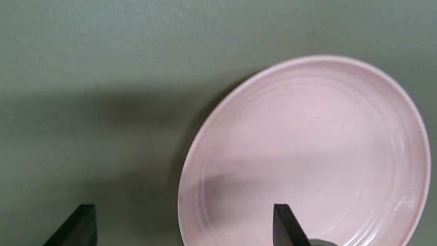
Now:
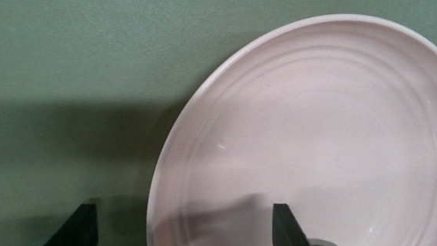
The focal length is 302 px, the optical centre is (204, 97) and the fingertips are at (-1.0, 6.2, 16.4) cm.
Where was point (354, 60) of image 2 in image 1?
[329, 82]
